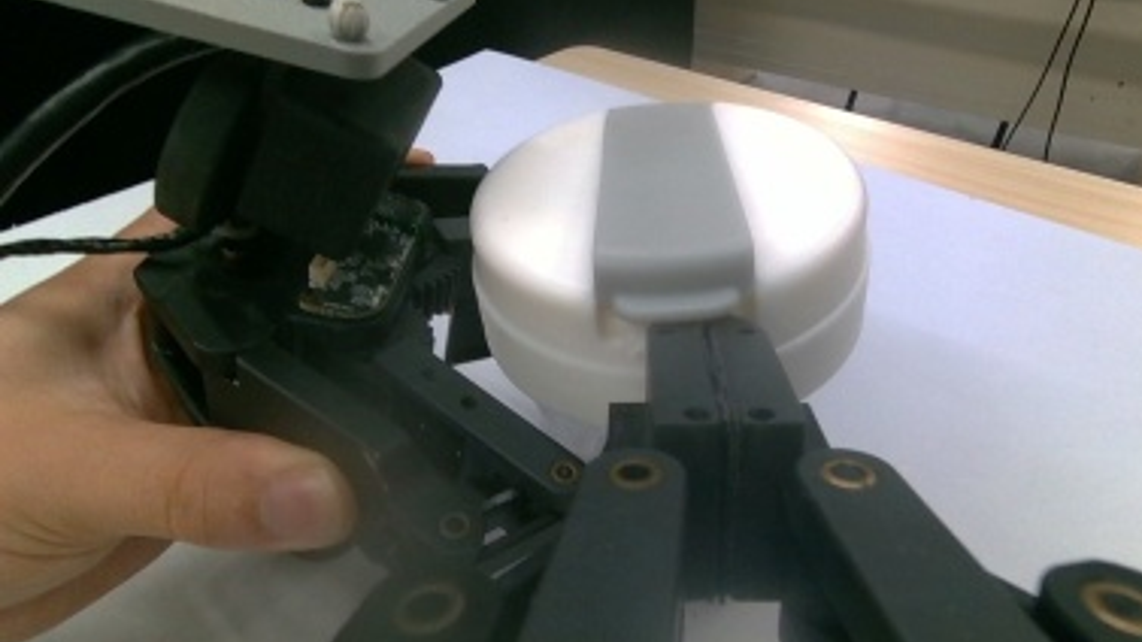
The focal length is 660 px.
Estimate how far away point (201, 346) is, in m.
0.112
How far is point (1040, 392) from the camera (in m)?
0.232
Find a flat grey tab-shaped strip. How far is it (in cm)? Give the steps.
Position in the image: (670, 204)
Edge pixels: (598, 211), (743, 211)
Apparent size = 743 - 598 = 145 px
True size: about 2.2 cm
Distance from the camera = focal length * true size / apparent size = 660 * 2.2 / 145 = 10.0 cm
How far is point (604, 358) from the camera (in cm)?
9.4
